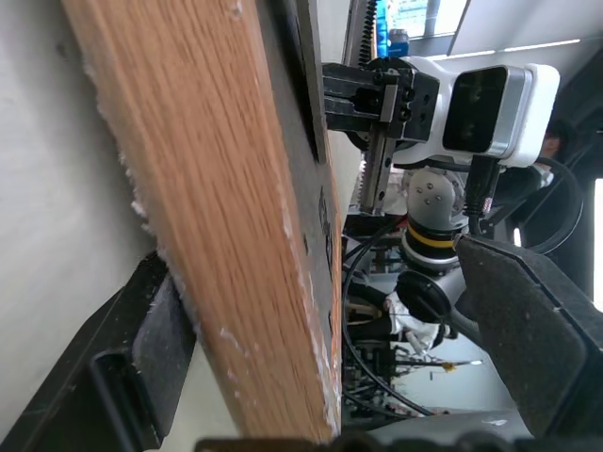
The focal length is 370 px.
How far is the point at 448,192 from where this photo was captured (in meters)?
0.32

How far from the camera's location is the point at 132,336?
0.203 ft

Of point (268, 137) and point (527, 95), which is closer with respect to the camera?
point (268, 137)

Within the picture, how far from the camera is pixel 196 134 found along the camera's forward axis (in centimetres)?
6.5

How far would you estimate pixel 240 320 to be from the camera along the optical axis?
2.99 inches

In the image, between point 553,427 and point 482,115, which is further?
point 482,115

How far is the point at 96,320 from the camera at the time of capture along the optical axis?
0.216 ft

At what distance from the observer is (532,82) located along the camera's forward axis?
0.19 meters

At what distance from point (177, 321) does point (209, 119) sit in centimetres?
4.0

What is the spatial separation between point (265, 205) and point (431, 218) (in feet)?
1.04

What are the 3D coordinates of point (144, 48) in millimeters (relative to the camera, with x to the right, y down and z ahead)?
(-26, -30, 61)

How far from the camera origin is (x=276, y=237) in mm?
70

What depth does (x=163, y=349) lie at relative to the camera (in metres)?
0.07

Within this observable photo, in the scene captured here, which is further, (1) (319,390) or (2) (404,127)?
(2) (404,127)

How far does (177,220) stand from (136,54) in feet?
0.10

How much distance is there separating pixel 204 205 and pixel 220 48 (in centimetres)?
2.7

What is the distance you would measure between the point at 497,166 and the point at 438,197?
11.2cm

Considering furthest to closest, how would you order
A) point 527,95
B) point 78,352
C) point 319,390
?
point 527,95 → point 319,390 → point 78,352

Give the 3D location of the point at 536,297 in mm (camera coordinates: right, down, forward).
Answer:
(45, 13, 70)

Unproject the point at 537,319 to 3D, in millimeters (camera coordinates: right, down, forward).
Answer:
(45, 18, 70)

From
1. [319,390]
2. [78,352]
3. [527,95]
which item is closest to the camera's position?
[78,352]

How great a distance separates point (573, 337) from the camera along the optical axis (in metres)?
0.06
